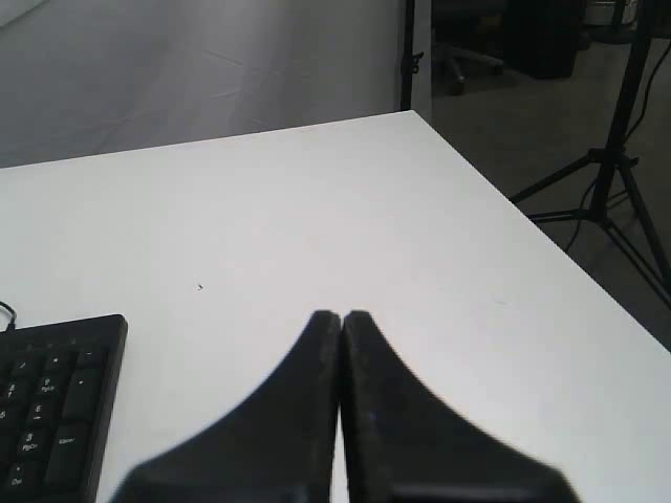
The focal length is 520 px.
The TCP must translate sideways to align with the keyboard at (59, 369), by seventeen centimetres left.
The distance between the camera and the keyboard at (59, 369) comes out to thirty-three centimetres.
